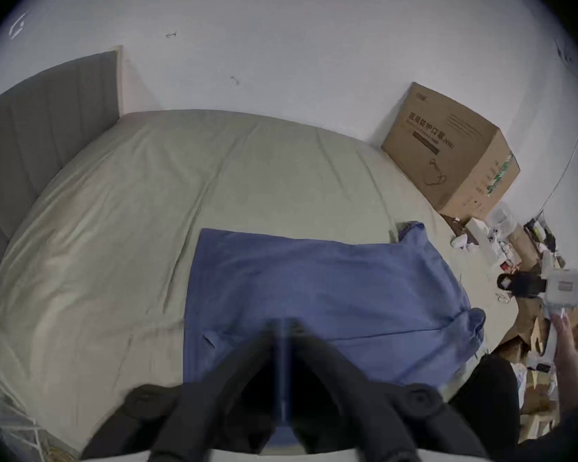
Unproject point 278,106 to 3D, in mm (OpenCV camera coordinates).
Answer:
(-49, -625, 863)

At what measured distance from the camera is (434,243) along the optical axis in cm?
53.2

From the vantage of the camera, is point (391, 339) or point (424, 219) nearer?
point (391, 339)

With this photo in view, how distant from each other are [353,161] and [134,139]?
826mm

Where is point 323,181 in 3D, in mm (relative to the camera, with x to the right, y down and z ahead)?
(99, -142, 555)

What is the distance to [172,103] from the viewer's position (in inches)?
28.58

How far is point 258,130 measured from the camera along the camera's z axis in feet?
2.34

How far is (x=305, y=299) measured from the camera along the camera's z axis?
0.29 m

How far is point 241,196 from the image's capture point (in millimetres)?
421

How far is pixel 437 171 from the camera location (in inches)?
28.86

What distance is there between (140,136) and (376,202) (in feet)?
2.73

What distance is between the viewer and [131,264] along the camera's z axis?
9.70 inches

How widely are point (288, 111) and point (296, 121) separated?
74 mm

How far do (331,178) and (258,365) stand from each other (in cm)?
57.9

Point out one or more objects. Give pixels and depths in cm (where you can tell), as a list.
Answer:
- shirt [309,279]: 32.0 cm
- grey headboard [20,152]

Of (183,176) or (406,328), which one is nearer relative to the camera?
(406,328)

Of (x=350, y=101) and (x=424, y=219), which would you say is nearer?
(x=424, y=219)

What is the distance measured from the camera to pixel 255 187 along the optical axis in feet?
1.49
